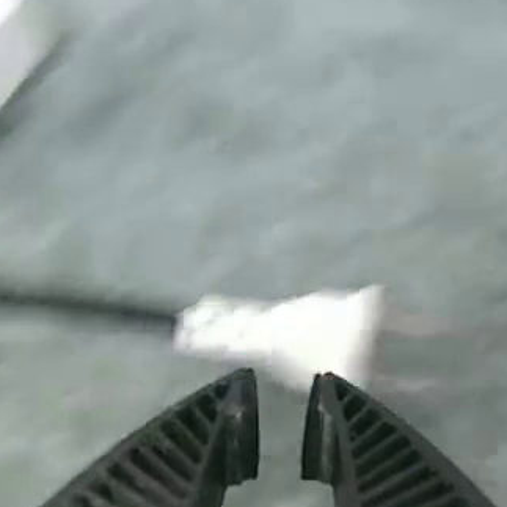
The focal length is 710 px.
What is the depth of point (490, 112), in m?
0.179
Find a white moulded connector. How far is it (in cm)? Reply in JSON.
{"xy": [319, 333], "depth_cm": 14.7}
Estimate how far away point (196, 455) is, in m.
0.107
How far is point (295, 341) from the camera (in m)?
0.147
